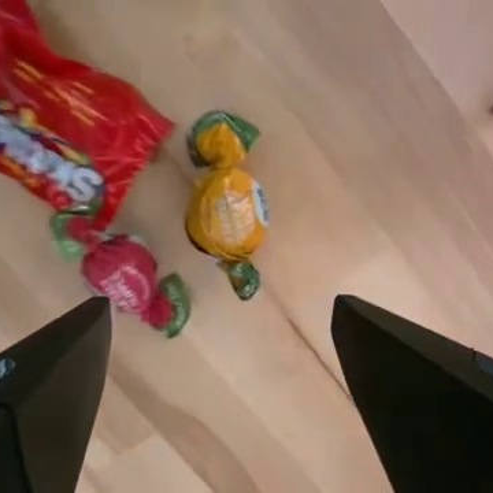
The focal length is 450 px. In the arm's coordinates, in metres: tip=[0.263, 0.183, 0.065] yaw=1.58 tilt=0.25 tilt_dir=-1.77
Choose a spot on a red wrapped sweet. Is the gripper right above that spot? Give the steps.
Red wrapped sweet: pixel (122, 274)
Where the gripper would land: (257, 255)
Offset right in the image: about -0.048 m
Offset up in the image: about -0.010 m
Image right, in the arm's axes = (cos(yaw), sin(yaw)) = (cos(1.58), sin(1.58)) = (-0.009, 1.000)
Image up, in the arm's axes = (-sin(yaw), cos(yaw)) = (-1.000, -0.009)
Move = offset right * image right + offset up * image up = -0.048 * (-0.009, 1.000) + (-0.010) * (-1.000, -0.009) = (0.010, -0.048) m
Target = tip + move = (0.263, 0.183) + (0.010, -0.048) = (0.273, 0.135) m
Length of the move = sqrt(0.010^2 + (-0.048)^2) = 0.049 m
Lined up (within 0.02 m)? 0.049 >= 0.02, so no
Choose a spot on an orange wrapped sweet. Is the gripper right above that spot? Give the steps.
Orange wrapped sweet: pixel (228, 212)
Where the gripper would land: (257, 255)
Offset right in the image: about -0.010 m
Offset up in the image: about 0.016 m
Image right, in the arm's axes = (cos(yaw), sin(yaw)) = (cos(1.58), sin(1.58)) = (-0.009, 1.000)
Image up, in the arm's axes = (-sin(yaw), cos(yaw)) = (-1.000, -0.009)
Move = offset right * image right + offset up * image up = -0.010 * (-0.009, 1.000) + 0.016 * (-1.000, -0.009) = (-0.016, -0.010) m
Target = tip + move = (0.263, 0.183) + (-0.016, -0.010) = (0.247, 0.173) m
Length of the move = sqrt((-0.016)^2 + (-0.010)^2) = 0.019 m
Lined up (within 0.02 m)? 0.019 < 0.02, so yes
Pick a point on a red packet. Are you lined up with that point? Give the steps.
Red packet: pixel (49, 117)
Where the gripper would land: (257, 255)
Offset right in the image: about -0.077 m
Offset up in the image: about 0.046 m
Image right, in the arm's axes = (cos(yaw), sin(yaw)) = (cos(1.58), sin(1.58)) = (-0.009, 1.000)
Image up, in the arm's axes = (-sin(yaw), cos(yaw)) = (-1.000, -0.009)
Move = offset right * image right + offset up * image up = -0.077 * (-0.009, 1.000) + 0.046 * (-1.000, -0.009) = (-0.045, -0.077) m
Target = tip + move = (0.263, 0.183) + (-0.045, -0.077) = (0.218, 0.106) m
Length of the move = sqrt((-0.045)^2 + (-0.077)^2) = 0.089 m
Lined up (within 0.02 m)? 0.089 >= 0.02, so no
